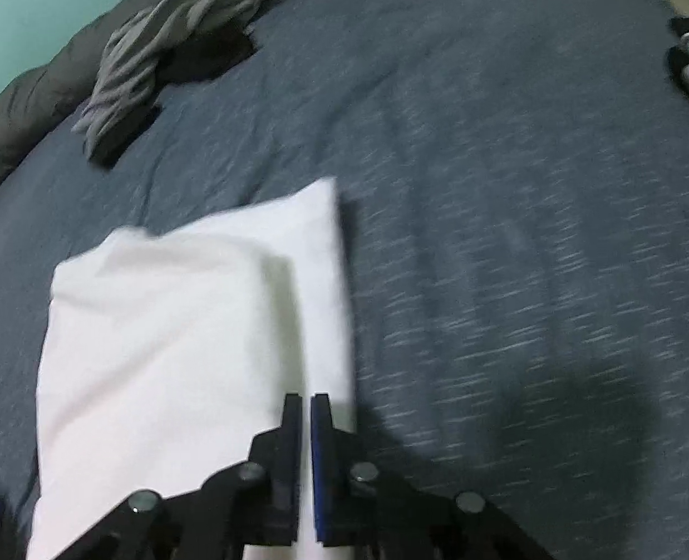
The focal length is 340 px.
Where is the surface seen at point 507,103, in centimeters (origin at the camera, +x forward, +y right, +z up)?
(20.3, 11.8, 12.7)

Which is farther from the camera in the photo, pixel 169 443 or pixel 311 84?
pixel 311 84

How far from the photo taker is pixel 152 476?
0.130 meters

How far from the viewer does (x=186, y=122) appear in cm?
31.6

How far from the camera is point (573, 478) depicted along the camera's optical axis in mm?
99

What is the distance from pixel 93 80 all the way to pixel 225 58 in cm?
54.9

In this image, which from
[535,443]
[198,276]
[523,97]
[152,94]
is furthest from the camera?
[152,94]

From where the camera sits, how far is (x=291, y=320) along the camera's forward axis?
16.0 centimetres

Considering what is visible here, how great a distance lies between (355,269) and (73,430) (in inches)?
8.19

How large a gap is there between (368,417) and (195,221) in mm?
172

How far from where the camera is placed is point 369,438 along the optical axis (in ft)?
0.433

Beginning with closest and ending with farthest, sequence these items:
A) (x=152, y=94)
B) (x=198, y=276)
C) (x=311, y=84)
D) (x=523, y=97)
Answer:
(x=198, y=276), (x=523, y=97), (x=311, y=84), (x=152, y=94)

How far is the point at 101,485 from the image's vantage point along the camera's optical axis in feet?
0.440

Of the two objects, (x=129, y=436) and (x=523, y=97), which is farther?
(x=523, y=97)

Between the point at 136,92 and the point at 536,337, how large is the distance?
556 mm

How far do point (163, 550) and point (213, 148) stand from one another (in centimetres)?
28.9

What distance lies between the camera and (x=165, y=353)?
16.0 centimetres

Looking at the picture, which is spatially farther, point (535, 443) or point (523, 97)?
point (523, 97)

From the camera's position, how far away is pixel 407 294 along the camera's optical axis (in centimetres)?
15.9

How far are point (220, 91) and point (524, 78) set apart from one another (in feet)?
1.010

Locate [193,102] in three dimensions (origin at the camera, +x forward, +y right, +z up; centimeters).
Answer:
(34.1, -16.9, 21.6)

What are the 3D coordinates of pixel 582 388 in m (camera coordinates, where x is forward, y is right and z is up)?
(0.116, 0.103, -0.042)

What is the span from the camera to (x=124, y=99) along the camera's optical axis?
0.374m
